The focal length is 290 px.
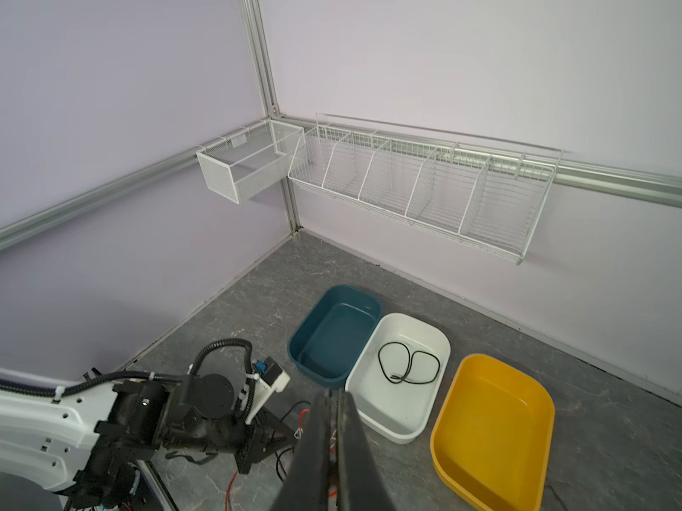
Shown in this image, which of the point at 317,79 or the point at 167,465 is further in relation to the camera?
the point at 317,79

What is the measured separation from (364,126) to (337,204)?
0.28 metres

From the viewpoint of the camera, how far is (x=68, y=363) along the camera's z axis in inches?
26.66

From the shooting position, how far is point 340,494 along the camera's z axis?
6.4 cm

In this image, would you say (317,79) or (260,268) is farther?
(260,268)

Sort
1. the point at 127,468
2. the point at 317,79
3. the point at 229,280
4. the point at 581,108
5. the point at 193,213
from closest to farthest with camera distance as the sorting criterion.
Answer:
the point at 581,108 < the point at 127,468 < the point at 317,79 < the point at 193,213 < the point at 229,280

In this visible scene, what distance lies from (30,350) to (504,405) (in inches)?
39.89

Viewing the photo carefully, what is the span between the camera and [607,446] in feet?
1.80

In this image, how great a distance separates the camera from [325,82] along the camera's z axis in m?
0.72

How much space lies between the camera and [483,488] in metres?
0.51

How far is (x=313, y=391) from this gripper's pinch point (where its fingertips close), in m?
0.61

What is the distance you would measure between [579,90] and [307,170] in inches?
26.78

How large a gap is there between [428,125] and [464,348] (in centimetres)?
49.2

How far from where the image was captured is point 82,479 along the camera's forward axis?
0.42 meters

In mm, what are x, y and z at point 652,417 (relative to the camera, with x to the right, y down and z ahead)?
(593, 288, 578)

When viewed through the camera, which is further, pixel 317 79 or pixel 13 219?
pixel 317 79

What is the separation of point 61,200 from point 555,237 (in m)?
1.01

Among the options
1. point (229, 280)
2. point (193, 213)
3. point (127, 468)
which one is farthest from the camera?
point (229, 280)

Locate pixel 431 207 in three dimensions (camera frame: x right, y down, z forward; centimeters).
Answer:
(22.8, -11.6, 73.2)

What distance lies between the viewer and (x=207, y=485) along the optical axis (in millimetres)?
543

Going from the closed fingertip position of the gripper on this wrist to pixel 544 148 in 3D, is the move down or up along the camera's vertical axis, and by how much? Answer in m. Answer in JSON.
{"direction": "up", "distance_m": 0.229}

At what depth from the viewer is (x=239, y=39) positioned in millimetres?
736

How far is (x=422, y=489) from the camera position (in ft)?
1.70

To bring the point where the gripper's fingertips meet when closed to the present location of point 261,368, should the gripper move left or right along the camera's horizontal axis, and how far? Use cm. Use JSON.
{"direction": "left", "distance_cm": 13.0}

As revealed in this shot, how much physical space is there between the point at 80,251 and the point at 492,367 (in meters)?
0.92

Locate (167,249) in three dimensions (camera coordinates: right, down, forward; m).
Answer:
(-0.477, -0.017, 0.770)

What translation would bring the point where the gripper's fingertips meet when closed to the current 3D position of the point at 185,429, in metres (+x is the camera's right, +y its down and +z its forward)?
(-0.206, 0.172, 0.292)
